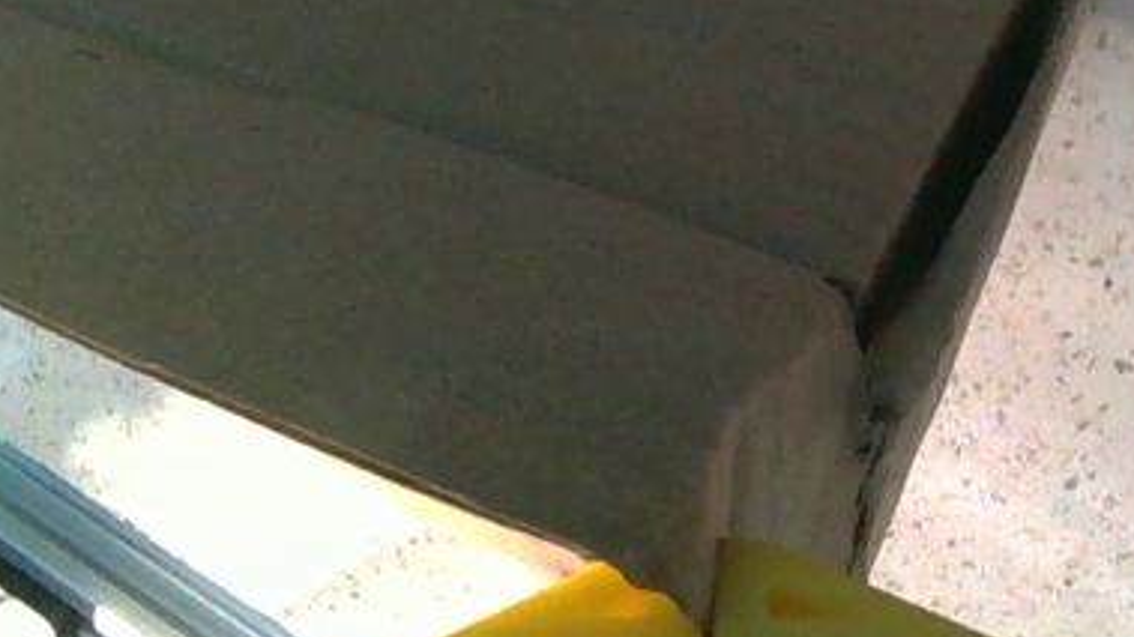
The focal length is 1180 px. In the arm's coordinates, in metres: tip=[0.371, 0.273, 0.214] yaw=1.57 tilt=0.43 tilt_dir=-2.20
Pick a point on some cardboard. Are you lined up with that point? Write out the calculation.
Cardboard: pixel (516, 127)
Where the gripper would land: (789, 485)
Error right in the image ≈ -0.037 m
Error up in the image ≈ 0.031 m
Image right, in the arm's axes = (cos(yaw), sin(yaw)) = (cos(1.57), sin(1.57)) = (0.001, 1.000)
Image up, in the arm's axes = (-sin(yaw), cos(yaw)) = (-1.000, 0.001)
Move = error right × image right + error up × image up = -0.037 × (0.001, 1.000) + 0.031 × (-1.000, 0.001) = (-0.031, -0.037) m
New position = tip + move = (0.371, 0.273) + (-0.031, -0.037) = (0.340, 0.236) m
Length of the move = √((-0.031)² + (-0.037)²) = 0.048 m
Lined up (within 0.02 m)? 0.048 ≥ 0.02, so no
